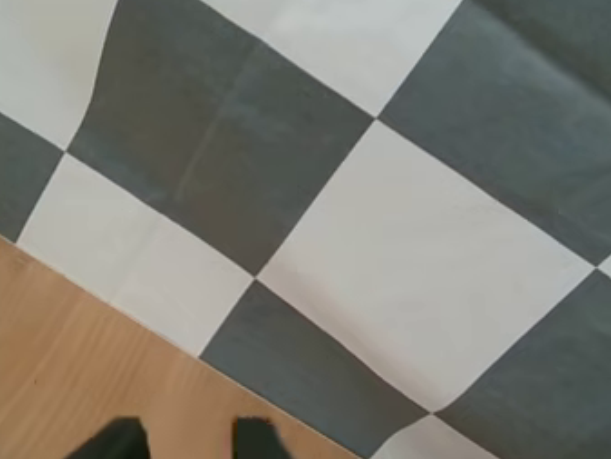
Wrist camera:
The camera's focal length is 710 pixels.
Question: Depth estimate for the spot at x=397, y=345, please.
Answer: About 47.5 centimeters.

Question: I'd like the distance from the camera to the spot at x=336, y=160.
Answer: 41.6 centimeters.

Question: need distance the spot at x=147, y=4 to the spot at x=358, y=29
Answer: Close to 11.9 centimeters.

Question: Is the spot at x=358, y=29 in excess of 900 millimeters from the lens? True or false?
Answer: False

